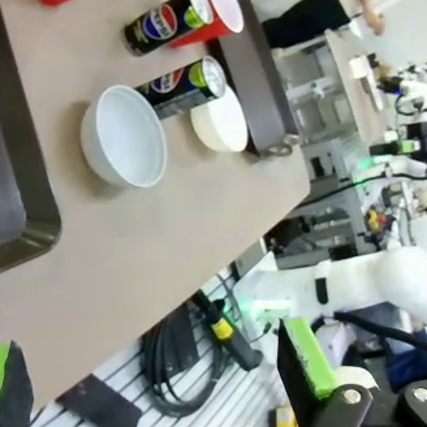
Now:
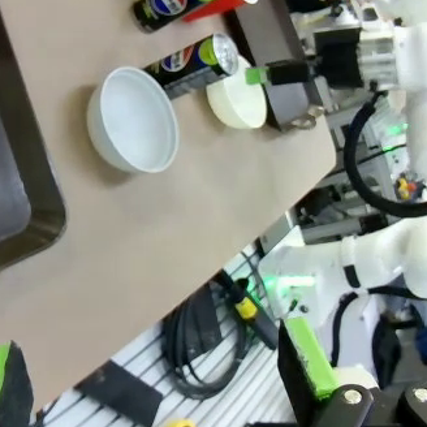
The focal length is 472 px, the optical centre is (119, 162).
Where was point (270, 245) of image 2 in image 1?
[244, 269]
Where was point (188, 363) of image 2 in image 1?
[166, 381]
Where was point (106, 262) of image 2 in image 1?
[95, 273]
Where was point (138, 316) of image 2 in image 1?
[125, 328]
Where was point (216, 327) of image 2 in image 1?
[193, 347]
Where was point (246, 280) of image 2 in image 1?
[222, 301]
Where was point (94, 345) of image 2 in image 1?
[83, 354]
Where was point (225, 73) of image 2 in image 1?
[213, 95]
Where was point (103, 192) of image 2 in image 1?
[95, 204]
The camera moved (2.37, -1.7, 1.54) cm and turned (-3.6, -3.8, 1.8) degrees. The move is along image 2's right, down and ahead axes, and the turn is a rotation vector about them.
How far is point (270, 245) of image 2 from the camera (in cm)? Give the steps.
Same point in image 1: (244, 269)
Lens distortion: too large to triangulate
Estimated depth ≈ 103.6 cm
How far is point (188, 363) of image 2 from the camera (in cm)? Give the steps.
Same point in image 1: (166, 381)
Lens distortion: too large to triangulate
Estimated depth ≈ 72.6 cm
